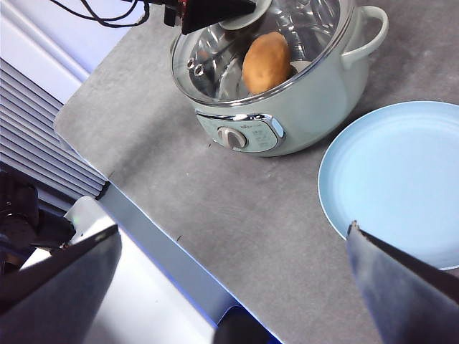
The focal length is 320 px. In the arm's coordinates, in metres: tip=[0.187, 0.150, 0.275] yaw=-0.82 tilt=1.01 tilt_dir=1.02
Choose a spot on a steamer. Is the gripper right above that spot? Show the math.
Steamer: pixel (287, 107)
Where the gripper would land: (329, 328)
Error right in the image ≈ 0.002 m
Error up in the image ≈ 0.207 m
Image right, in the arm's axes = (cos(yaw), sin(yaw)) = (cos(-0.82), sin(-0.82)) = (0.682, -0.731)
Image up, in the arm's axes = (-sin(yaw), cos(yaw)) = (0.731, 0.682)
Move = error right × image right + error up × image up = 0.002 × (0.682, -0.731) + 0.207 × (0.731, 0.682) = (0.153, 0.140) m
Goal = tip + move = (0.187, 0.150) + (0.153, 0.140) = (0.340, 0.290) m
Length of the move = √(0.153² + 0.140²) = 0.207 m
Lined up (within 0.02 m)? 0.207 ≥ 0.02, so no
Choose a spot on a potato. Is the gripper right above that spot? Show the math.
Potato: pixel (267, 60)
Where the gripper would land: (329, 328)
Error right in the image ≈ -0.017 m
Error up in the image ≈ 0.298 m
Image right, in the arm's axes = (cos(yaw), sin(yaw)) = (cos(-0.82), sin(-0.82)) = (0.682, -0.731)
Image up, in the arm's axes = (-sin(yaw), cos(yaw)) = (0.731, 0.682)
Move = error right × image right + error up × image up = -0.017 × (0.682, -0.731) + 0.298 × (0.731, 0.682) = (0.206, 0.216) m
Goal = tip + move = (0.187, 0.150) + (0.206, 0.216) = (0.393, 0.366) m
Length of the move = √(0.206² + 0.216²) = 0.298 m
Lined up (within 0.02 m)? 0.298 ≥ 0.02, so no
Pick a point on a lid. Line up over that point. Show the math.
Lid: pixel (216, 64)
Where the gripper would land: (329, 328)
Error right in the image ≈ -0.101 m
Error up in the image ≈ 0.354 m
Image right, in the arm's axes = (cos(yaw), sin(yaw)) = (cos(-0.82), sin(-0.82)) = (0.682, -0.731)
Image up, in the arm's axes = (-sin(yaw), cos(yaw)) = (0.731, 0.682)
Move = error right × image right + error up × image up = -0.101 × (0.682, -0.731) + 0.354 × (0.731, 0.682) = (0.190, 0.315) m
Goal = tip + move = (0.187, 0.150) + (0.190, 0.315) = (0.377, 0.465) m
Length of the move = √(0.190² + 0.315²) = 0.368 m
Already lined up (within 0.02 m)? 0.368 ≥ 0.02, so no
